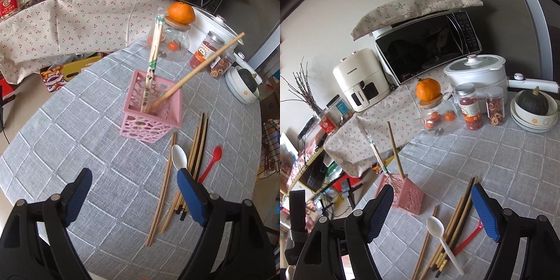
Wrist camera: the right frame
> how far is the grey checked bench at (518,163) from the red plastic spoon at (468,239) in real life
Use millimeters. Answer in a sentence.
My estimate is 219 mm.
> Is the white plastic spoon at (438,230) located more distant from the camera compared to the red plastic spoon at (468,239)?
Yes
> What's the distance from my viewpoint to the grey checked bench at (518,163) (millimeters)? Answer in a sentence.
The depth is 262 mm.
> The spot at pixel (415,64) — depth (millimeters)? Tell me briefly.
About 516 mm.
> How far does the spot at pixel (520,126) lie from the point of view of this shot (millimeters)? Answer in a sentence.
The depth is 320 mm.
